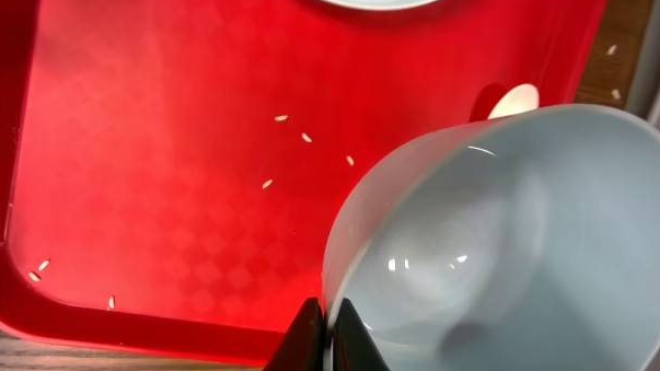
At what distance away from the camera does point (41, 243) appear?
0.588 feet

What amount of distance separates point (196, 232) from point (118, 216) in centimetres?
4.0

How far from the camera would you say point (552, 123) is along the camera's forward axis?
0.324 ft

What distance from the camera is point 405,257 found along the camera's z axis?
13.8cm

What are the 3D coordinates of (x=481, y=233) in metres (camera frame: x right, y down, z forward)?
(0.061, 0.019, 0.142)

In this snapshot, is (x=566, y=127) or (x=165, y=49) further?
(x=165, y=49)

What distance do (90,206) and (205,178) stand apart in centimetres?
5.9

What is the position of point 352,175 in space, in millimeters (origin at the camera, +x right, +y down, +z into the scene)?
(13, -6, 205)

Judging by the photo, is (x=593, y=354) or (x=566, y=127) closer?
(x=566, y=127)

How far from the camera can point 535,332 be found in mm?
137

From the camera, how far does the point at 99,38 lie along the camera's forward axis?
17.1 centimetres

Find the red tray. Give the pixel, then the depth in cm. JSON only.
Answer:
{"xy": [145, 135], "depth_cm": 18.2}

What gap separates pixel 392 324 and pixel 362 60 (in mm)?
137

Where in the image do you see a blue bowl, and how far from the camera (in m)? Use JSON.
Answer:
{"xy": [506, 244], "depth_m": 0.144}

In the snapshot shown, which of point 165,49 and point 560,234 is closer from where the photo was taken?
point 560,234

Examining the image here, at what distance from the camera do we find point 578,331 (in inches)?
5.08

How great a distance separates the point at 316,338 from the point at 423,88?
0.561 feet

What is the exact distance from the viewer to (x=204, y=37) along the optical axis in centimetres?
18.0

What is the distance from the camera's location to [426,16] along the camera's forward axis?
20.0cm
